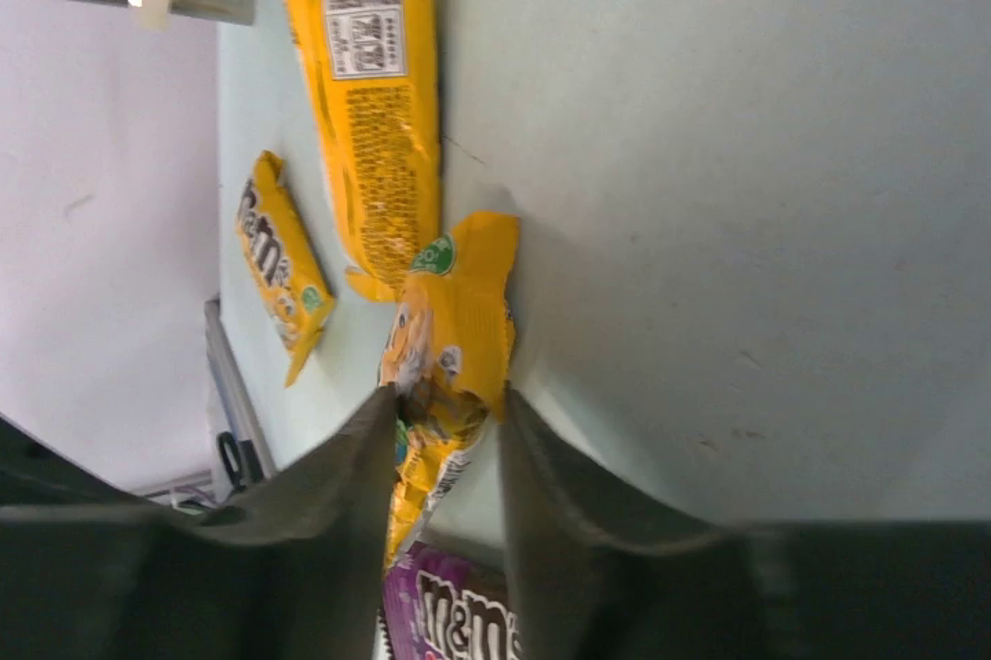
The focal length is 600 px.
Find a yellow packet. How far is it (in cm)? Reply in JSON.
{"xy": [449, 343], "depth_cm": 14.2}
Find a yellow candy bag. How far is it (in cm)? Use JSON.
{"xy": [274, 241], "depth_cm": 31.3}
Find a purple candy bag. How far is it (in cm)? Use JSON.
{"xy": [445, 597], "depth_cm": 18.6}
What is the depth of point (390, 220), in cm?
18.5
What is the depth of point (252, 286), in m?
0.455
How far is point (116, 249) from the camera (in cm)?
58.9
